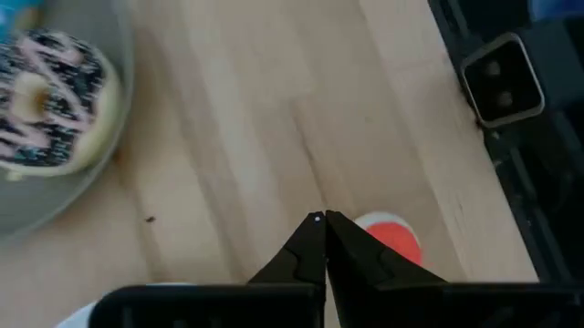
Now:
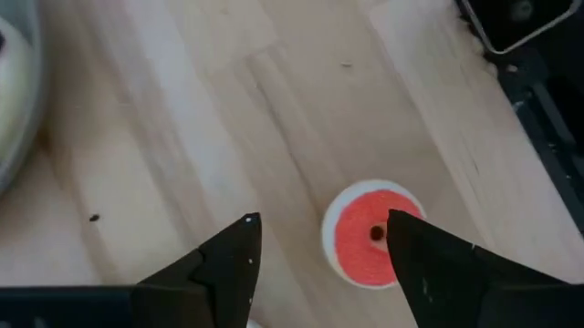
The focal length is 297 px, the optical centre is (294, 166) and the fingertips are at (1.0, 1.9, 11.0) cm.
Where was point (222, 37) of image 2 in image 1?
[270, 82]
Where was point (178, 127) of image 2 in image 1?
[227, 151]
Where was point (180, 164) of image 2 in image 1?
[225, 181]
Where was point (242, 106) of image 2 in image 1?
[281, 139]
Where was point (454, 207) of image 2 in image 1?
[442, 239]
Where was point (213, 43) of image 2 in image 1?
[262, 86]
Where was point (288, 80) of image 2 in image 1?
[320, 123]
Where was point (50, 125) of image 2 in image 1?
[124, 144]
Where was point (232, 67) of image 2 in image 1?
[275, 108]
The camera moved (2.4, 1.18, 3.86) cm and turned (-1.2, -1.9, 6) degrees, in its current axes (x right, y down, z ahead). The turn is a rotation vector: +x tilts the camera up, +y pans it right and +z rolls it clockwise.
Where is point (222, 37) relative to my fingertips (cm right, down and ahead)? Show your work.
In image 1: (270, 82)
Lens distortion: small
Without the rotation = (270, 82) rotated by (1.2, 1.9, -6) degrees = (271, 78)
Shift in x = 271 - 222 = 49 px
Pixels from centre = 271 - 294 = -23 px
Depth = (focal length * move right - pixels from centre * move ahead) / shift = (297 * 2.4 - (-23) * 3.86) / 49 = (712.8 - (-88.78)) / 49 = 801.58 / 49 = 16.4 cm
Right of the camera = (x - centre x) * depth / focal length = (222 - 294) * 16.4 / 297 = -4.0 cm
Down from the camera = (y - centre y) * depth / focal length = (37 - 166) * 16.4 / 297 = -7.1 cm
From the fingertips = (right, down, depth) - fingertips = (-4.0, -7.1, 16.4) - (1.0, 1.9, 11.0) = (-5.0, -9.0, 5.4) cm
Would closing now pinch that exact spot? no
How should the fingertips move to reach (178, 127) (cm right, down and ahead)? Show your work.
In image 1: (227, 151)
Lens distortion: small
Without the rotation = (227, 151) rotated by (1.2, 1.9, -6) degrees = (236, 151)
Shift in x = 236 - 178 = 58 px
Pixels from centre = 236 - 294 = -58 px
Depth = (focal length * move right - pixels from centre * move ahead) / shift = (297 * 2.4 - (-58) * 3.86) / 58 = (712.8 - (-223.88)) / 58 = 936.68 / 58 = 16.1 cm
Right of the camera = (x - centre x) * depth / focal length = (178 - 294) * 16.1 / 297 = -6.3 cm
Down from the camera = (y - centre y) * depth / focal length = (127 - 166) * 16.1 / 297 = -2.1 cm
From the fingertips = (right, down, depth) - fingertips = (-6.3, -2.1, 16.1) - (1.0, 1.9, 11.0) = (-7.3, -4.0, 5.1) cm
Would closing now pinch that exact spot? no
